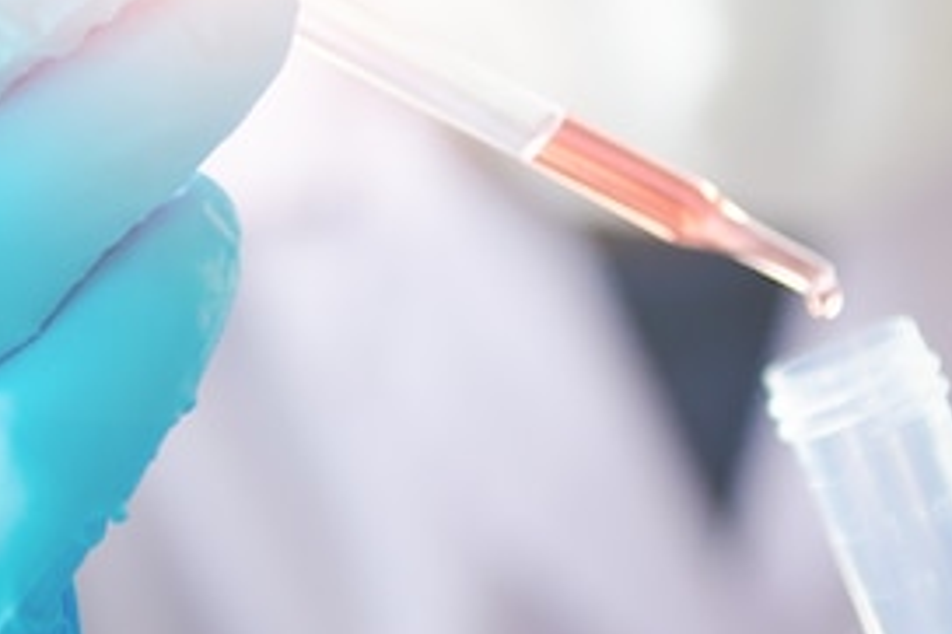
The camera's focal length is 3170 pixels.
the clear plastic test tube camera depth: 35.5 centimetres.
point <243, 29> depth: 35.4 centimetres.
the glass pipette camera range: 35.3 centimetres.
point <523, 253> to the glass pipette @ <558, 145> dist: 19.1 centimetres.
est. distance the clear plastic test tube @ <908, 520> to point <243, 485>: 19.2 centimetres.
